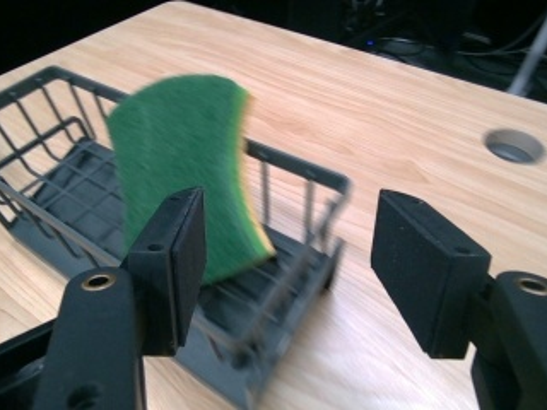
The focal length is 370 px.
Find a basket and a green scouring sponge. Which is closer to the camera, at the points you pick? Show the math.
Basket: pixel (45, 183), depth ≈ 27.6 cm
Green scouring sponge: pixel (178, 140), depth ≈ 17.0 cm
Compare the depths: 17.0 < 27.6
Closer: green scouring sponge
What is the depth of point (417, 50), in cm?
173.7
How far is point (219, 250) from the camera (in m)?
0.165
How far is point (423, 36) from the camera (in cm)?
178.0
